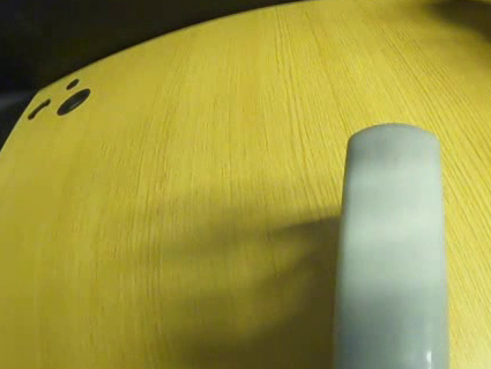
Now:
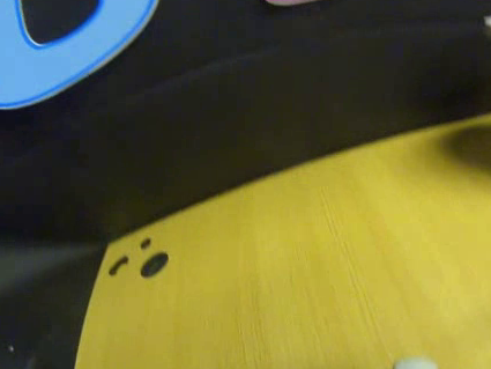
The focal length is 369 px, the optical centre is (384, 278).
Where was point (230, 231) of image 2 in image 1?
[163, 66]
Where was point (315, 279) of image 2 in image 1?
[246, 109]
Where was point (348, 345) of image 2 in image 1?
[268, 183]
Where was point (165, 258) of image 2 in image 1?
[86, 95]
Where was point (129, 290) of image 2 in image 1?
[41, 133]
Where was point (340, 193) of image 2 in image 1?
[300, 32]
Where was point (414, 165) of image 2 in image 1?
[394, 17]
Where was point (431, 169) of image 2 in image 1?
[413, 23]
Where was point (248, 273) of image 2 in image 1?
[170, 105]
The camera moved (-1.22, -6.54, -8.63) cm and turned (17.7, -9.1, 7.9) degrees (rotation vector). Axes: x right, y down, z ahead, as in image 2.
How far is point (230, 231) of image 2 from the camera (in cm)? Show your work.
Same point in image 1: (163, 66)
Lens distortion: too large to triangulate
Depth ≈ 53.9 cm
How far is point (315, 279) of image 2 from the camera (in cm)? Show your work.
Same point in image 1: (246, 109)
Lens distortion: too large to triangulate
Depth ≈ 44.6 cm
